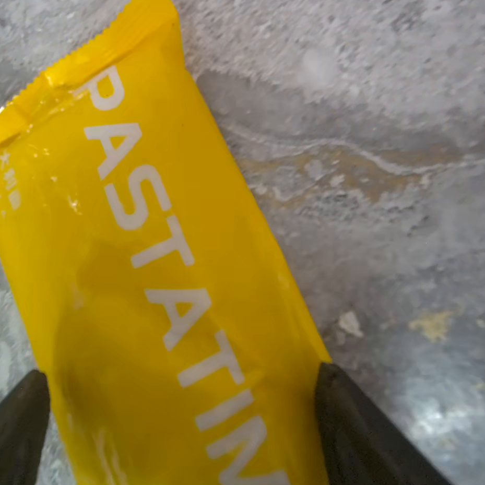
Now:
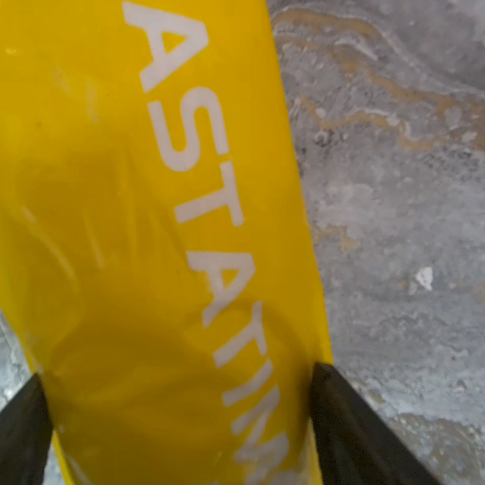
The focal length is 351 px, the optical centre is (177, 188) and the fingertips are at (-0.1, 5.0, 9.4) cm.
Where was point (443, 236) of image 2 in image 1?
[352, 278]
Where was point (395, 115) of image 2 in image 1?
[261, 185]
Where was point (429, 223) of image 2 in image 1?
[331, 268]
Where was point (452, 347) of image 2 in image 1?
[414, 397]
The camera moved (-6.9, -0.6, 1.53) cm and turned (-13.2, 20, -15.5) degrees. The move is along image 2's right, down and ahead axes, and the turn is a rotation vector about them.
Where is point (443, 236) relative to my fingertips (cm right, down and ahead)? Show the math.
Same point in image 1: (352, 278)
Lens distortion: small
Corrected for the turn = (352, 278) rotated by (13.2, -20, 15.5) degrees = (199, 214)
Parallax in x = 199 - 443 = -244 px
Pixels from centre = 199 - 177 = 22 px
Depth = (focal length · move right - pixels from centre · move ahead) / parallax = (351 · (-6.9) - 22 · 1.53) / (-244) = (-2421.9 - 33.66) / (-244) = -2455.56 / (-244) = 10.1 cm
Right of the camera = (x - centre x) · depth / focal length = (443 - 177) · 10.1 / 351 = 7.7 cm
Down from the camera = (y - centre y) · depth / focal length = (236 - 188) · 10.1 / 351 = 1.4 cm
Offset = (right, down, depth) - fingertips = (7.7, 1.4, 10.1) - (-0.1, 5.0, 9.4) = (7.8, -3.6, 0.7) cm
Between the fingers? no
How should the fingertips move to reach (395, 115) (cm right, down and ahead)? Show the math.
Same point in image 1: (261, 185)
Lens distortion: small
Corrected for the turn = (261, 185) rotated by (13.2, -20, 15.5) degrees = (147, 110)
Parallax in x = 147 - 395 = -248 px
Pixels from centre = 147 - 177 = -30 px
Depth = (focal length · move right - pixels from centre · move ahead) / parallax = (351 · (-6.9) - (-30) · 1.53) / (-248) = (-2421.9 - (-45.9)) / (-248) = -2376 / (-248) = 9.6 cm
Right of the camera = (x - centre x) · depth / focal length = (395 - 177) · 9.6 / 351 = 6.0 cm
Down from the camera = (y - centre y) · depth / focal length = (115 - 188) · 9.6 / 351 = -2.0 cm
Offset = (right, down, depth) - fingertips = (6.0, -2.0, 9.6) - (-0.1, 5.0, 9.4) = (6.1, -7.0, 0.2) cm
Between the fingers? no
